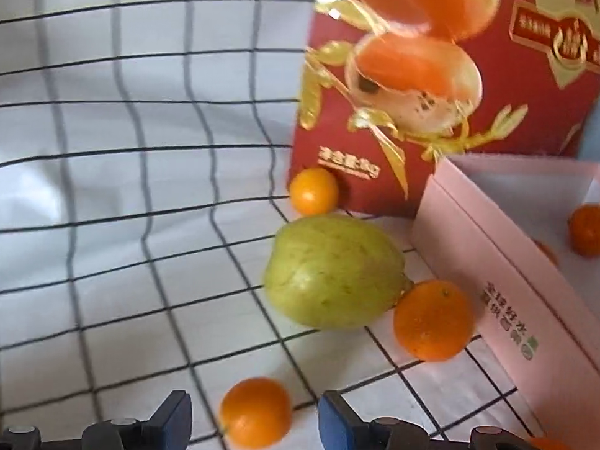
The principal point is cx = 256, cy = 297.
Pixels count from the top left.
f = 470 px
(1) where is the mandarin relative to the camera? answer as x, y, z in cm, using x forward, y left, z up.
Solution: 21.1, -8.8, -1.5
(2) How is the green pear positioned relative to the camera? Give its x, y, z in cm, where the axes are x forward, y left, z up.
Solution: 20.2, -3.5, 0.7
